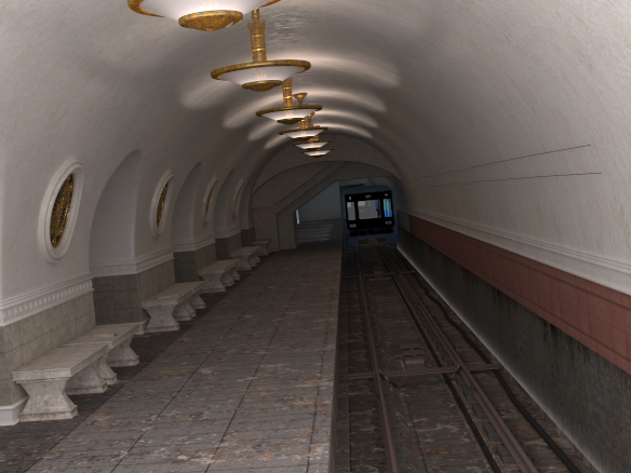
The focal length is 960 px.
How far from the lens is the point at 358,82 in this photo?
16416mm

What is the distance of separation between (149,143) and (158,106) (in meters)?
1.30

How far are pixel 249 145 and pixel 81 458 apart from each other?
1768 centimetres

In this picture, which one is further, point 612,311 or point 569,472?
point 569,472

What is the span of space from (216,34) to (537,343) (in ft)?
18.5

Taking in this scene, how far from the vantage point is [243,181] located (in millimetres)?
28700

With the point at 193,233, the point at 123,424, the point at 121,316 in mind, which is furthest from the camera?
the point at 193,233

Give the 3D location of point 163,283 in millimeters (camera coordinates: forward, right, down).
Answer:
(17368, -2772, 860)

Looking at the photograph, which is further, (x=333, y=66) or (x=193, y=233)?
(x=193, y=233)

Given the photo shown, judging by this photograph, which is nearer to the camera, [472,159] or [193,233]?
[472,159]

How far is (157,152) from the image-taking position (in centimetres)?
1503

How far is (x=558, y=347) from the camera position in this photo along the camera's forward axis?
1124 centimetres

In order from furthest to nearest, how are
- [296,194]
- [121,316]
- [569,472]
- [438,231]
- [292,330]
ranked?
[296,194]
[438,231]
[121,316]
[292,330]
[569,472]

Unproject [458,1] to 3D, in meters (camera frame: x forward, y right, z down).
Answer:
(7.83, 1.15, -1.90)

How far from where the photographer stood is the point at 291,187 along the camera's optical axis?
3454 centimetres

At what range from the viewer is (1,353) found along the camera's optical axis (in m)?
9.23

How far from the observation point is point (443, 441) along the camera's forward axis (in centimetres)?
1183

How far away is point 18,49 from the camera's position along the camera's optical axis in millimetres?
7399

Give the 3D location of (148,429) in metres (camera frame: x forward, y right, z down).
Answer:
(8.63, -1.51, 1.75)

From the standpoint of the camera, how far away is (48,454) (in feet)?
26.3

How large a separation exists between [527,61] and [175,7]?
3.42 metres

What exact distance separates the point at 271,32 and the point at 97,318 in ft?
19.7

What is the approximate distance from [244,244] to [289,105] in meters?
19.2
